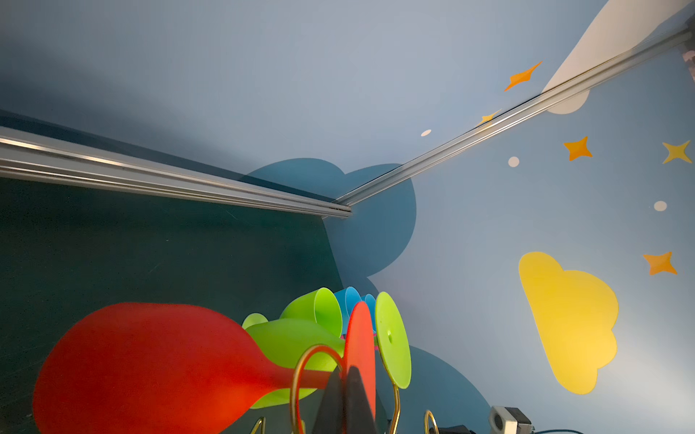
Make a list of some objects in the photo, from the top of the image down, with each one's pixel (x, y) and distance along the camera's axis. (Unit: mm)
green cup: [320, 306]; 419 mm
green cup: [283, 341]; 237 mm

